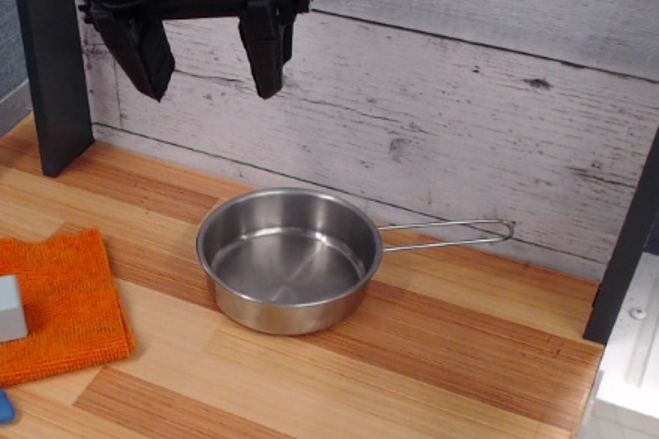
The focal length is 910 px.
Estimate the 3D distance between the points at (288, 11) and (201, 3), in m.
0.037
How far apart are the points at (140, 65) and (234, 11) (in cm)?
5.2
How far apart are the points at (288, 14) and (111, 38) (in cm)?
7.8
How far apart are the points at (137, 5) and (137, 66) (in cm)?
2.8
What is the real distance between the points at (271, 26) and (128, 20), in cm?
6.4
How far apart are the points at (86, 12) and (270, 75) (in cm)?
8.6
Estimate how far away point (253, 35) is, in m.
0.372
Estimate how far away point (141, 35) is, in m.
0.401
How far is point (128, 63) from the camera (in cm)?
40.5
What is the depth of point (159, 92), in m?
0.422
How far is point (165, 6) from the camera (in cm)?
38.3
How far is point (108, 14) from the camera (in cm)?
38.4
